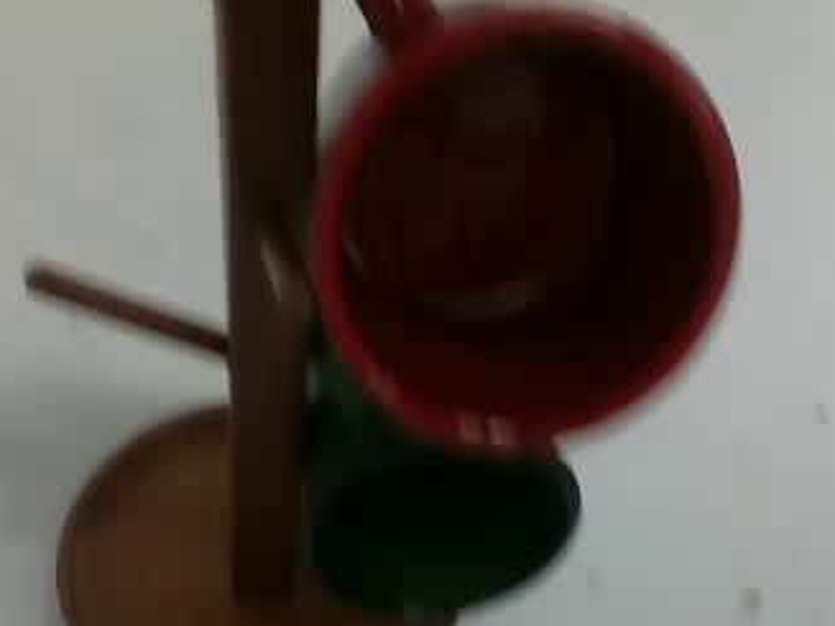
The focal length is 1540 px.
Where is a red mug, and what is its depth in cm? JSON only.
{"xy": [529, 205], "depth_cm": 40.2}
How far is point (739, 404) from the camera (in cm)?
63.8
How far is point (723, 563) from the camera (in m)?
0.592
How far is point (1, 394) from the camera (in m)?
0.604
